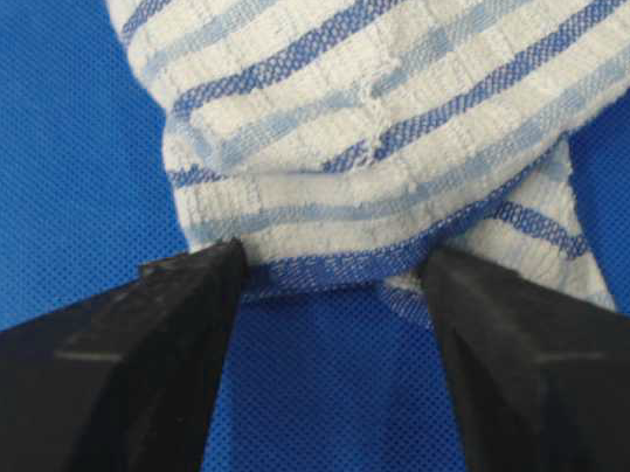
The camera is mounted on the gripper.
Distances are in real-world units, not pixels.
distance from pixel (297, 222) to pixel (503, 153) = 4.4 cm
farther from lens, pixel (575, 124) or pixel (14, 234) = Pixel (14, 234)
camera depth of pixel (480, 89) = 15.2 cm
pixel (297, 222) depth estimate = 15.8 cm
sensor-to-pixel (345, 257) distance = 15.9 cm
